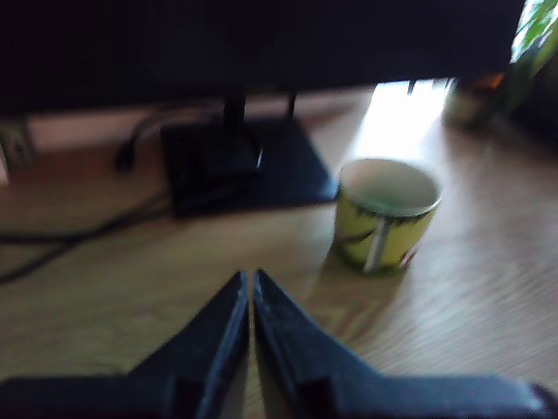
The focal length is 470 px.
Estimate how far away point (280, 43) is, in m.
0.42
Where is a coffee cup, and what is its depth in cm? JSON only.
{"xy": [385, 216], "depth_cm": 36.5}
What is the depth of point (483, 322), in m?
0.37
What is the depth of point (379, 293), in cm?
39.3
